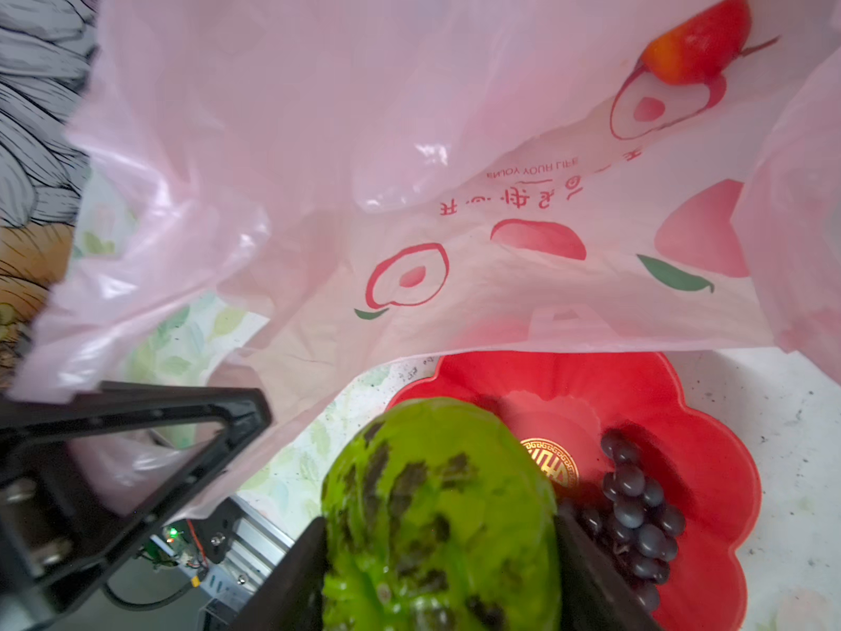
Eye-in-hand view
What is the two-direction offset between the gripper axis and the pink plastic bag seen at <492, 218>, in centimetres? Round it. right: 5 centimetres and up: 4 centimetres
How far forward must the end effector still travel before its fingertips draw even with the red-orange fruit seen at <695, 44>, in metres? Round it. around 0.21 metres
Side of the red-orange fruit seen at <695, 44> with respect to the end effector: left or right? right
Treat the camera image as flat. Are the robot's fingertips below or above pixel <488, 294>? below
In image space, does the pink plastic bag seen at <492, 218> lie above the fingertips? yes
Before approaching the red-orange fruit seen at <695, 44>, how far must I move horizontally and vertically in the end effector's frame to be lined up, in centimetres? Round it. right: 16 centimetres and up: 14 centimetres
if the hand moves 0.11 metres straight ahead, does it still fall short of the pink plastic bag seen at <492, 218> yes
